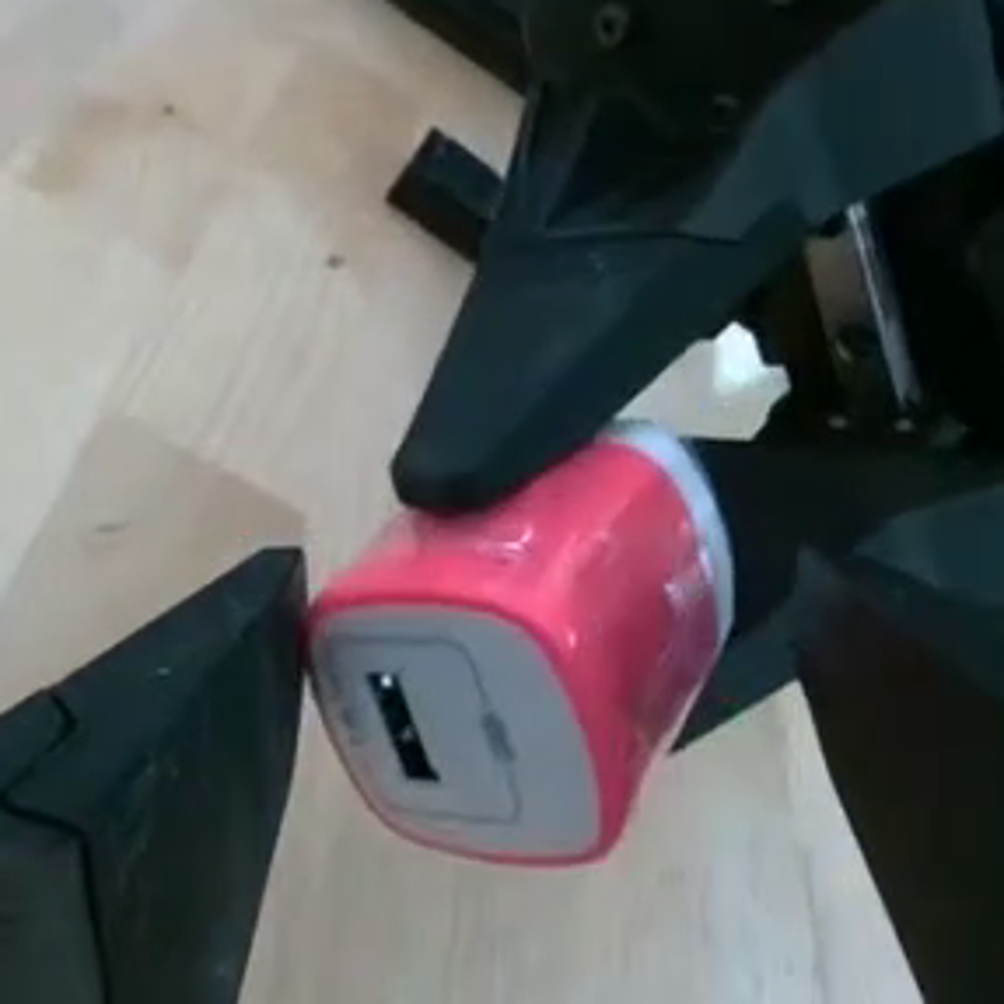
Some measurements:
The range from the camera to the pink charger is 9 cm.
To fit around the pink charger, the fingers should spread 4 cm.
